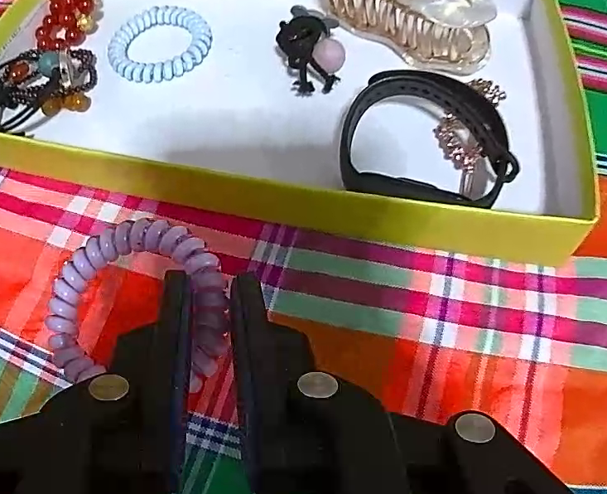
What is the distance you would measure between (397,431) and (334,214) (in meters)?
0.101

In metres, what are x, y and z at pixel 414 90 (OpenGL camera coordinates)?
(0.044, 0.058, -0.187)

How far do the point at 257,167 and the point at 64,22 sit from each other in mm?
143

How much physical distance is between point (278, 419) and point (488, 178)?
0.480 ft

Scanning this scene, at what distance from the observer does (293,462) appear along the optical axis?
74 mm

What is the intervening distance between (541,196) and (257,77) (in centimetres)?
13.6

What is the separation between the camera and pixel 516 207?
0.188 meters

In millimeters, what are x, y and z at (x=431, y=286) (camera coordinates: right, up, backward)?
(45, -15, -176)

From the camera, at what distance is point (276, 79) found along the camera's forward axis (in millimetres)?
222

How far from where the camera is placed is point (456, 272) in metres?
0.178

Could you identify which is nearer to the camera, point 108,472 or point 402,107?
point 108,472

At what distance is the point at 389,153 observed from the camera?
0.660ft

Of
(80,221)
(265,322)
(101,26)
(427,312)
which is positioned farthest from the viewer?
(101,26)

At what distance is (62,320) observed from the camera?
0.130 metres

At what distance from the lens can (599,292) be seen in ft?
0.558

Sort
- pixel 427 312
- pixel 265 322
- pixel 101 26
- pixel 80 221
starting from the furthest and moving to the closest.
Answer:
pixel 101 26 > pixel 80 221 > pixel 427 312 > pixel 265 322

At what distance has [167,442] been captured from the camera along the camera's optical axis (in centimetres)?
7.3

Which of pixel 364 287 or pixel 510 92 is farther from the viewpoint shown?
pixel 510 92

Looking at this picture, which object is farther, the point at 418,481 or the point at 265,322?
the point at 265,322

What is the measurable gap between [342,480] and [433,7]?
0.600 ft

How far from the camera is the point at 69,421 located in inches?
2.74

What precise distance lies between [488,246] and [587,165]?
0.153ft

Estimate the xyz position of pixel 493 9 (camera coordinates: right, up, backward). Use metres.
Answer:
(0.085, 0.094, -0.188)
